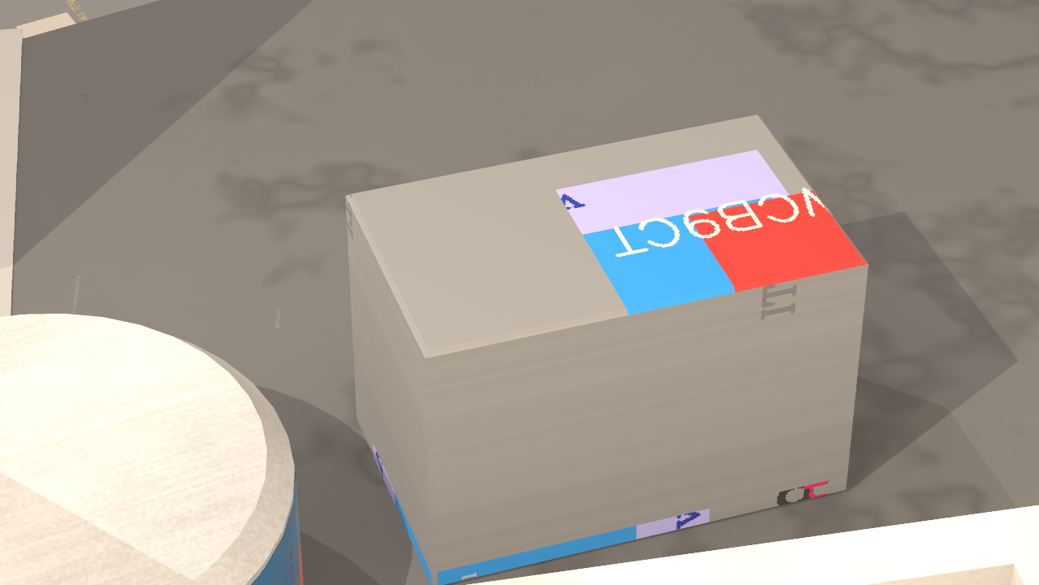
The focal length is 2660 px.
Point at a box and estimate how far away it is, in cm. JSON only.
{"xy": [602, 344], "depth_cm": 41.7}
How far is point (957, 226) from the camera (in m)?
0.52
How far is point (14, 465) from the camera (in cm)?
40.8
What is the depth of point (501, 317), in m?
0.41
